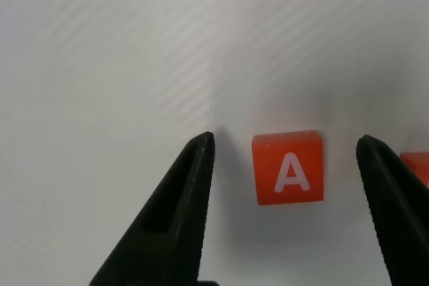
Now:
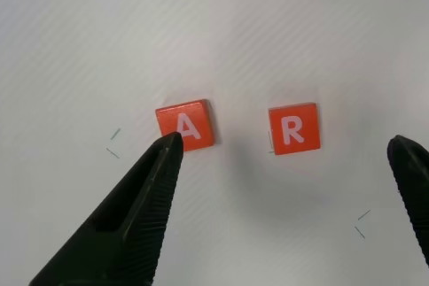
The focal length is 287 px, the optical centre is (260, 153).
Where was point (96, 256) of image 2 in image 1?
on the gripper
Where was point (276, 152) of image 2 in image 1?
hidden
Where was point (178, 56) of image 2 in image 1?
[290, 63]
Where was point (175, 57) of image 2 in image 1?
[285, 65]
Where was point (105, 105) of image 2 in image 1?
[173, 121]
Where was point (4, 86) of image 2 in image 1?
[36, 79]
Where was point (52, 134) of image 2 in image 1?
[96, 151]
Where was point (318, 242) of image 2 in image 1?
out of view
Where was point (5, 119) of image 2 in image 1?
[34, 125]
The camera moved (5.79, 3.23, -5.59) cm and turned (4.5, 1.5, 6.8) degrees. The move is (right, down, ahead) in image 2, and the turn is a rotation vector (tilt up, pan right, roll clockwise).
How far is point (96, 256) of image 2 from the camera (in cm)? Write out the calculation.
In image 1: it moves with the camera, so can't triangulate
Depth ≈ 6.9 cm
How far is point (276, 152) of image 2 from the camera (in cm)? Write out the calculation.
In image 1: hidden, so can't triangulate
Depth ≈ 18.5 cm
